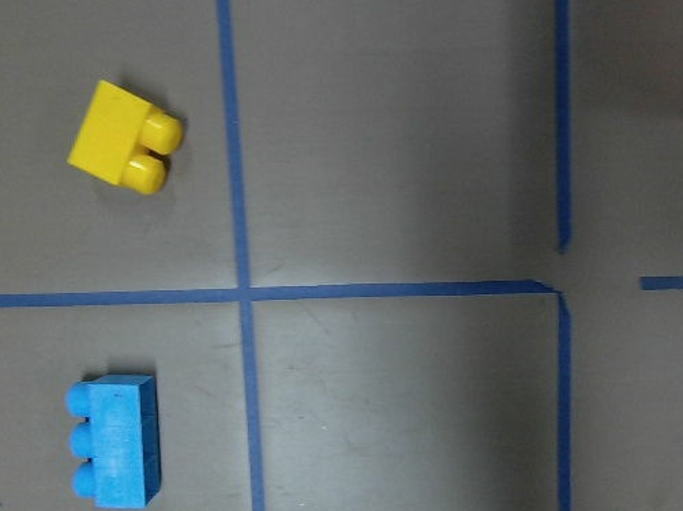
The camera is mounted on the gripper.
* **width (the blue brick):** 0.062 m
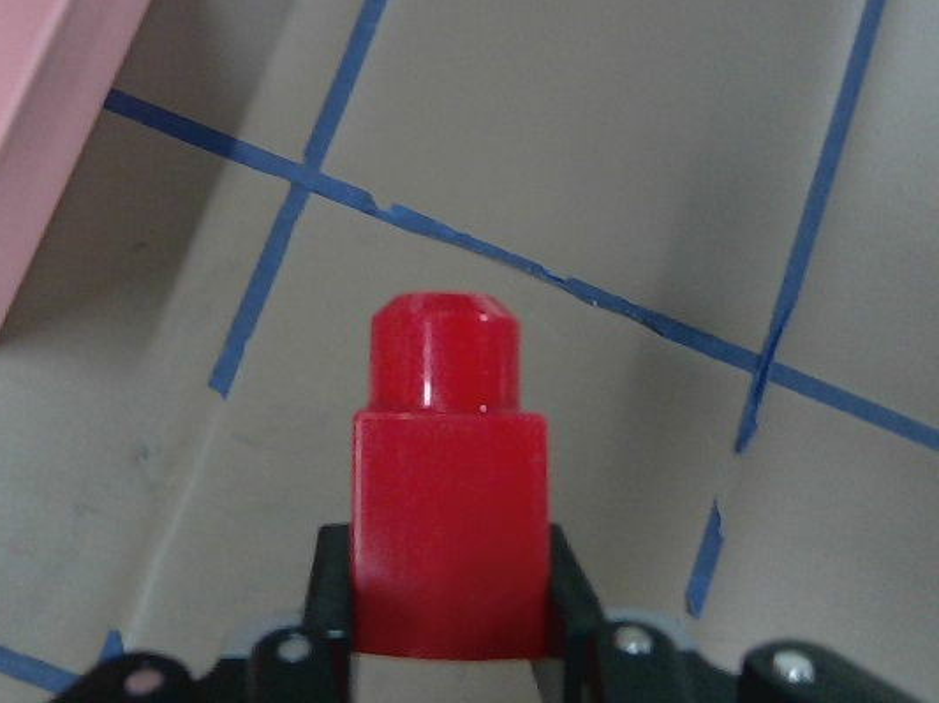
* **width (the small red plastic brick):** 0.031 m
